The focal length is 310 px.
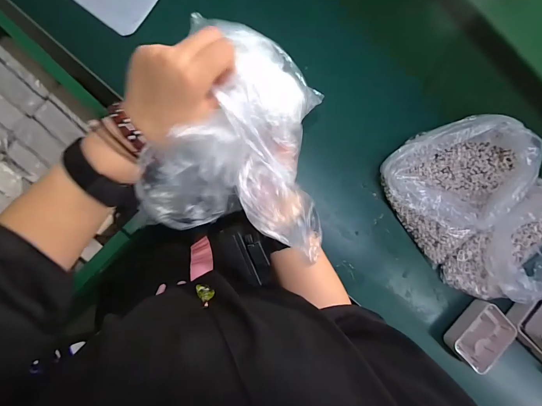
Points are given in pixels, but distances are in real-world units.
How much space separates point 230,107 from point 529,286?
0.686 m

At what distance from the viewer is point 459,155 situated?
25.58 inches

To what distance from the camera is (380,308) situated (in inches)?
25.75

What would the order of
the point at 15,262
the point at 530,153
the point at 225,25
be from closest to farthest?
the point at 15,262, the point at 225,25, the point at 530,153

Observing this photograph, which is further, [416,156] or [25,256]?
[416,156]

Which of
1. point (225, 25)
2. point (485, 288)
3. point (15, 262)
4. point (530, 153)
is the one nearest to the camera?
point (15, 262)

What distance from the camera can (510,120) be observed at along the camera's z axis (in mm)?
560

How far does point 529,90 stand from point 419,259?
0.457m

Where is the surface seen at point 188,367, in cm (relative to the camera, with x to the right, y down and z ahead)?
(-5.9, 11.7, 22.1)

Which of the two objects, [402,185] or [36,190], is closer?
[36,190]

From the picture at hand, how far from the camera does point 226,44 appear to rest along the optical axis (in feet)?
0.786

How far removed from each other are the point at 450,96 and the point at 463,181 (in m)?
0.202

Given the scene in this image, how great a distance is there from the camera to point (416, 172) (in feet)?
2.027

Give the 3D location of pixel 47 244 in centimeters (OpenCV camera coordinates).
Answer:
(-19.4, 3.7, 27.2)

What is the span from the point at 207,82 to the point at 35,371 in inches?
9.77

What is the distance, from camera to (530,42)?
90.0 cm

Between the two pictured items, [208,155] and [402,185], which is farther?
[402,185]

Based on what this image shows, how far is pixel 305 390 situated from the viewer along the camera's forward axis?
0.212m

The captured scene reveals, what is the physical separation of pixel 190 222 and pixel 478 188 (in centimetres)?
62.4

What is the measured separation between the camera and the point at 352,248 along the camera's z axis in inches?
25.48

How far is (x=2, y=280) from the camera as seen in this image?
0.796 feet

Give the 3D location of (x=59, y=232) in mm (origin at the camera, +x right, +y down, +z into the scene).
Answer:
(-188, 26, 278)

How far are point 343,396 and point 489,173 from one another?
611 millimetres
